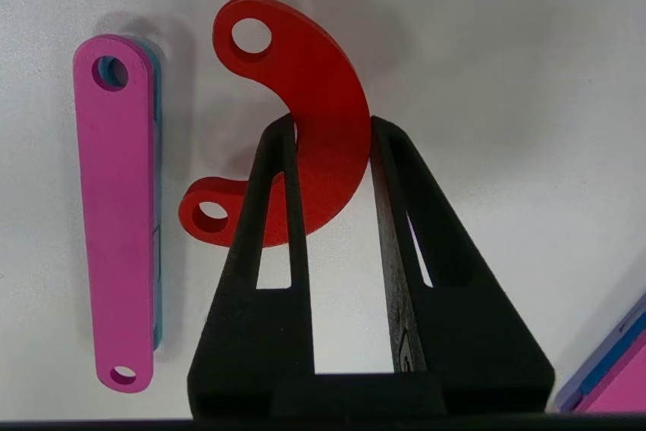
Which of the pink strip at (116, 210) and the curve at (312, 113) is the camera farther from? the pink strip
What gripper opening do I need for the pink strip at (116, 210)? 2.1 centimeters
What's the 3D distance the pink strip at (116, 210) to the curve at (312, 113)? 6.7 centimeters
